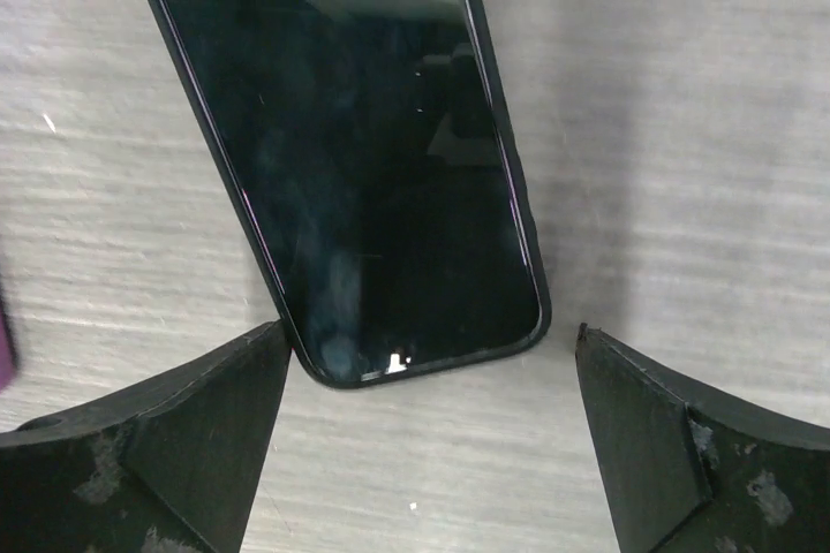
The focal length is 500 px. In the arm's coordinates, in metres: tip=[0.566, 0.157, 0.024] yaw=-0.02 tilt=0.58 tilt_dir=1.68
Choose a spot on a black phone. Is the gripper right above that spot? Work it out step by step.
Black phone: at (344, 89)
Spot straight below the gripper: (429, 334)
Gap right in the picture ≈ -0.020 m
Gap up in the picture ≈ 0.069 m
Picture right, in the arm's axes = (cos(yaw), sin(yaw)) = (cos(-0.02), sin(-0.02)) = (1.000, -0.020)
Picture up, in the arm's axes = (-sin(yaw), cos(yaw)) = (0.020, 1.000)
Move = gap right · picture right + gap up · picture up = -0.020 · (1.000, -0.020) + 0.069 · (0.020, 1.000) = (-0.019, 0.069) m
New position = tip + move = (0.566, 0.157) + (-0.019, 0.069) = (0.547, 0.226) m
Length of the move = √((-0.019)² + 0.069²) = 0.072 m
Lined up (within 0.02 m)? 0.072 ≥ 0.02, so no
